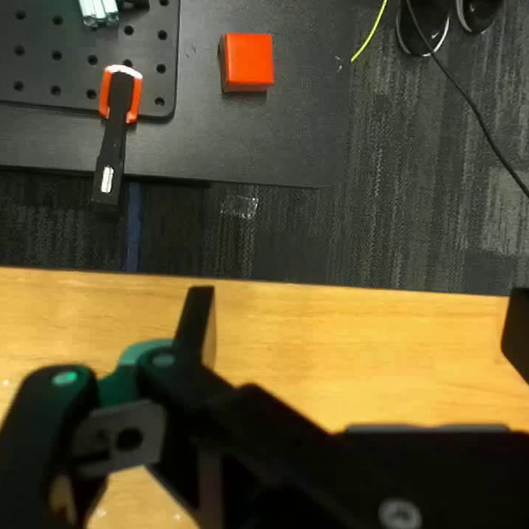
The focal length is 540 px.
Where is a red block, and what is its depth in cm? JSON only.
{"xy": [247, 62], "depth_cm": 42.7}
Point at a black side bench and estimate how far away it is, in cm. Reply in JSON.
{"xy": [16, 133], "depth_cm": 41.0}
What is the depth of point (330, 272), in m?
1.313
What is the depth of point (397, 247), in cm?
135.4
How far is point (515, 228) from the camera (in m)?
1.437
